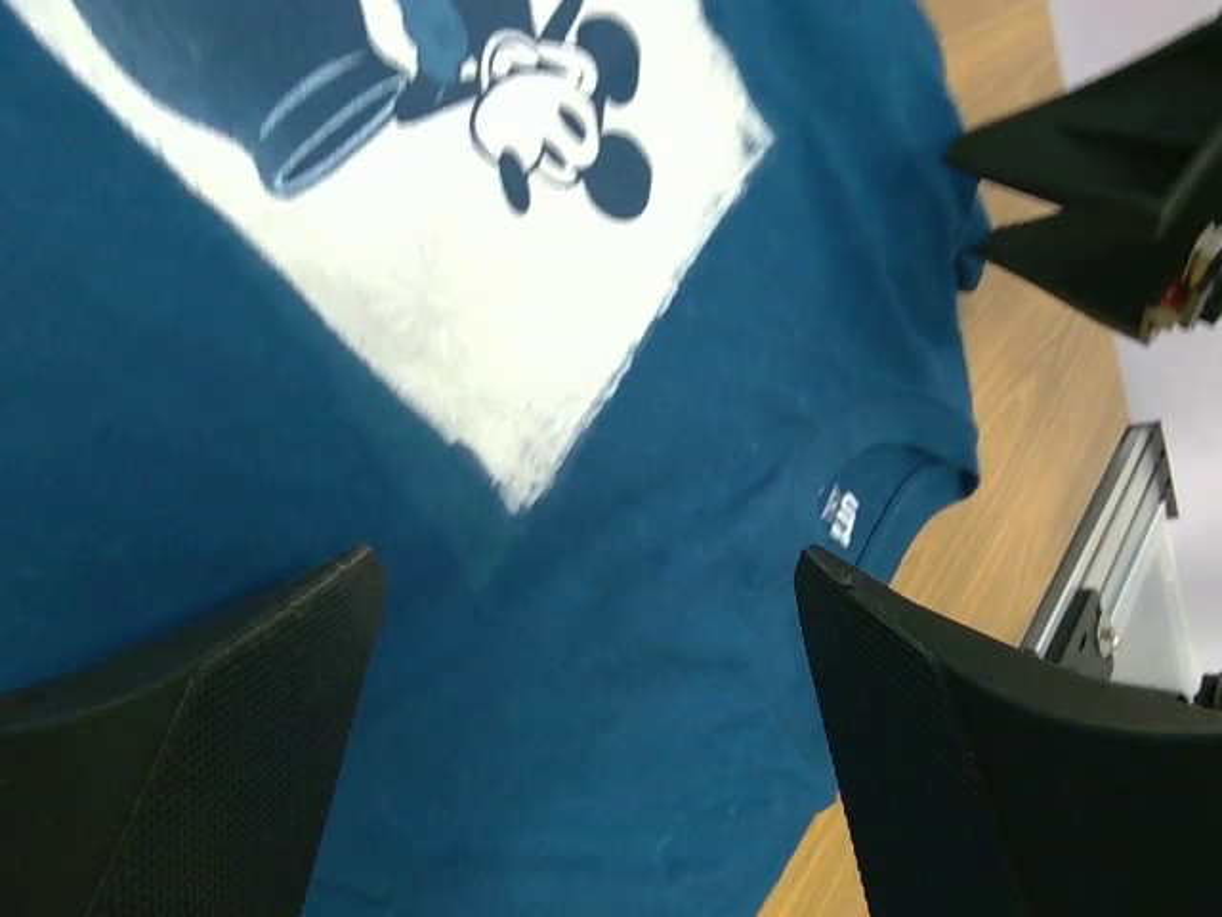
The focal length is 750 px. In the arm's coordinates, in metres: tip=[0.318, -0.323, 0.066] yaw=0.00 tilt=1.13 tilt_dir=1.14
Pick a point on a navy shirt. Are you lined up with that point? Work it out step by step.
Navy shirt: at (554, 300)
Where the gripper would land, going straight down: (463, 557)
Error right in the picture ≈ 0.026 m
Error up in the picture ≈ 0.069 m
Picture right, in the arm's axes = (cos(yaw), sin(yaw)) = (cos(0.00), sin(0.00)) = (1.000, 0.000)
Picture up, in the arm's axes = (-sin(yaw), cos(yaw)) = (0.000, 1.000)
Move = error right * picture right + error up * picture up = 0.026 * (1.000, 0.000) + 0.069 * (0.000, 1.000) = (0.026, 0.069) m
Target = tip + move = (0.318, -0.323) + (0.026, 0.069) = (0.344, -0.254) m
Length of the move = sqrt(0.026^2 + 0.069^2) = 0.074 m
Lined up (within 0.02 m)? 0.074 >= 0.02, so no
